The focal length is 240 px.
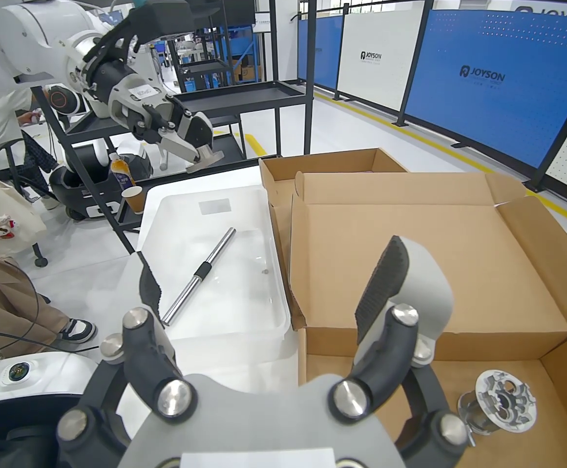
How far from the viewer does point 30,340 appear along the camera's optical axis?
2.165 feet

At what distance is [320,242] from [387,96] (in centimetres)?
247.8

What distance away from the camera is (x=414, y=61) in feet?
6.062

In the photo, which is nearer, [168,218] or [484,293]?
[484,293]

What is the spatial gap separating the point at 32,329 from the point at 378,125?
2.738 m

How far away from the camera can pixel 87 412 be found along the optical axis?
6.0 cm

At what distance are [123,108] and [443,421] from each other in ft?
1.220

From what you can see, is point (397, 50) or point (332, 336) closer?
point (332, 336)

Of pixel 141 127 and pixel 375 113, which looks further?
pixel 375 113

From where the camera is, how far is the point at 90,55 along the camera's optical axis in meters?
0.234

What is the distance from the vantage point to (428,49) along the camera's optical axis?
5.635 ft

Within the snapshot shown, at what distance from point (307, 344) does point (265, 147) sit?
6.359 feet

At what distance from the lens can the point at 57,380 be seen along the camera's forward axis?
49.0cm

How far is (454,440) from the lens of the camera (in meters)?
0.060

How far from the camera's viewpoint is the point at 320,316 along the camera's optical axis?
272 mm

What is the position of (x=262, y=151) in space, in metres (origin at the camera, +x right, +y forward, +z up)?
(-0.193, 1.949, 0.687)

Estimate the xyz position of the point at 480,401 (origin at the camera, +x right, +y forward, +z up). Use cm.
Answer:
(18.0, 21.5, -15.3)

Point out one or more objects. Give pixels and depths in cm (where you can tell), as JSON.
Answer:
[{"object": "black band", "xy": [199, 274]}, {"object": "tray", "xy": [280, 308]}, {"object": "toothed metal hub", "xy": [499, 402], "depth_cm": 21.0}]
